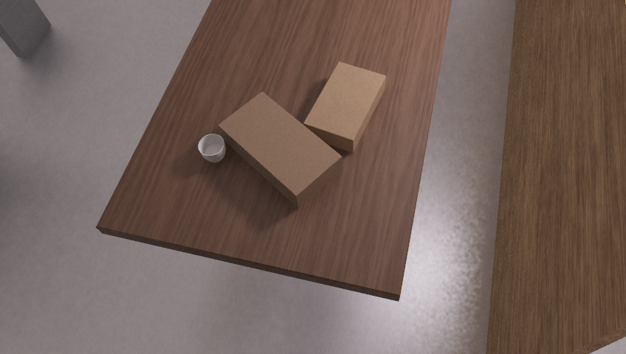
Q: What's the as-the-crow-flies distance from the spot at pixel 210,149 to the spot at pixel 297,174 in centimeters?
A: 18.7
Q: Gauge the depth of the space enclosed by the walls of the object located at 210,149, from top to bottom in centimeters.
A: 2.6
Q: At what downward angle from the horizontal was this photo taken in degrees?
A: 60
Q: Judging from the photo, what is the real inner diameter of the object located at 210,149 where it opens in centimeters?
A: 4.4
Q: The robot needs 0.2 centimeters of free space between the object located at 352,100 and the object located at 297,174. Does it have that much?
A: yes
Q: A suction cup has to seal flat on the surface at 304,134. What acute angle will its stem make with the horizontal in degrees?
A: 90
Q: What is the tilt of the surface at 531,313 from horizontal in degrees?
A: 90
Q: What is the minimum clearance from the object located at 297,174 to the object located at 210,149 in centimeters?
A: 0.8
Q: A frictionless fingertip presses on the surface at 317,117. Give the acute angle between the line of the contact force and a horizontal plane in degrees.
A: 90
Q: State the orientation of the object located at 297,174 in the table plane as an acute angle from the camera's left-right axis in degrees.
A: 46
